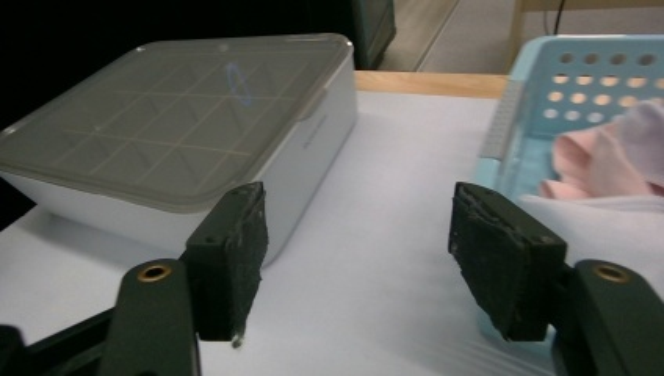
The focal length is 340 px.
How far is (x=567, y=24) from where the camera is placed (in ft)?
5.911

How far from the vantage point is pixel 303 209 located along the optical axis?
28.1cm

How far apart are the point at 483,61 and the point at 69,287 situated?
1872 mm

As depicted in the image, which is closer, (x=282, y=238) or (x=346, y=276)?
(x=346, y=276)

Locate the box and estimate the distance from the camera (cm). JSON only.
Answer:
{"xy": [180, 118], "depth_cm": 33.6}

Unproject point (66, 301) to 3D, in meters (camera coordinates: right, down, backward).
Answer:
(-0.214, 0.092, -0.273)

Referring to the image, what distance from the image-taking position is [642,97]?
24.1 centimetres

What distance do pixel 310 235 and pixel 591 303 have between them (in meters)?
0.220

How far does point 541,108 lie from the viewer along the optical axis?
27.7 centimetres

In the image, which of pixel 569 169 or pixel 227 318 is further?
pixel 569 169

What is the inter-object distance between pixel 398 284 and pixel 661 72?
226 mm

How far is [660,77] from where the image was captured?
22.9cm

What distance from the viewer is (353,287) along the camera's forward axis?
0.758 feet

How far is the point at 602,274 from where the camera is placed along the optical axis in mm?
66

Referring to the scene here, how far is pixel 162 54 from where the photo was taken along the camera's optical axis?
0.430 meters

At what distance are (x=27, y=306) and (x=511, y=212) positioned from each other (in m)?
0.365

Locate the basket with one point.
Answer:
[531, 101]

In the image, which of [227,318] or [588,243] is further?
[588,243]

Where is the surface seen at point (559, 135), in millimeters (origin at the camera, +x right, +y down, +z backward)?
(176, -40, -260)
